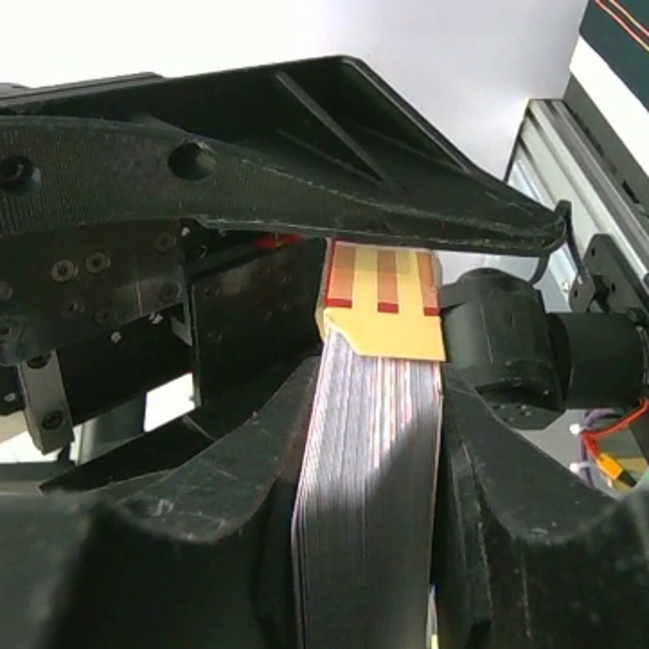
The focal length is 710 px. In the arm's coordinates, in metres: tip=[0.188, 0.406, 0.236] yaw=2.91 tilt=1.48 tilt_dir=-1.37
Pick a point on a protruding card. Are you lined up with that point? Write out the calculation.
Protruding card: pixel (382, 292)
Spot straight below the gripper: right of the image
Gap right in the image ≈ 0.015 m, after correcting for the viewing angle (in raw pixels, the point is left of the landing spot)
Gap up in the image ≈ 0.013 m
Image right, in the arm's axes = (cos(yaw), sin(yaw)) = (cos(2.91), sin(2.91)) = (-0.973, 0.230)
Image up, in the arm's axes = (-sin(yaw), cos(yaw)) = (-0.230, -0.973)
Move = gap right × image right + gap up × image up = 0.015 × (-0.973, 0.230) + 0.013 × (-0.230, -0.973) = (-0.018, -0.009) m
Target = tip + move = (0.188, 0.406) + (-0.018, -0.009) = (0.170, 0.397) m
Length of the move = √((-0.018)² + (-0.009)²) = 0.02012 m
Lined up (within 0.02 m)? 0.02012 ≥ 0.02, so no
